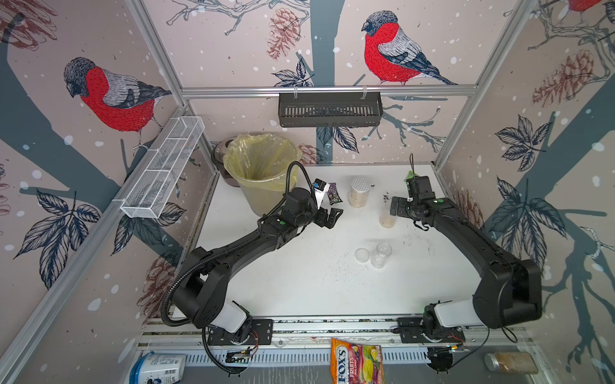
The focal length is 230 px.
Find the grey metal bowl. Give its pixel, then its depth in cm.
(217, 154), 105.3 cm
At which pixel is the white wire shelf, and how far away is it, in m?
(181, 134), 0.921 m
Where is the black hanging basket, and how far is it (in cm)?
(305, 111), 108.4 cm
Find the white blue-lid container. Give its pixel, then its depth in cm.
(151, 368), 63.8 cm
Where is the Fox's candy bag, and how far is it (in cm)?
(349, 363), 66.9 cm
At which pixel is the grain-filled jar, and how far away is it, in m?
(513, 363), 0.656 m
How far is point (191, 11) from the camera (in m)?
0.762
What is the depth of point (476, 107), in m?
0.982
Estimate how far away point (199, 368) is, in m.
0.699
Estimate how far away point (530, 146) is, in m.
0.687
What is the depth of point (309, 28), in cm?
81.6
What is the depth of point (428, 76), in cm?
93.2
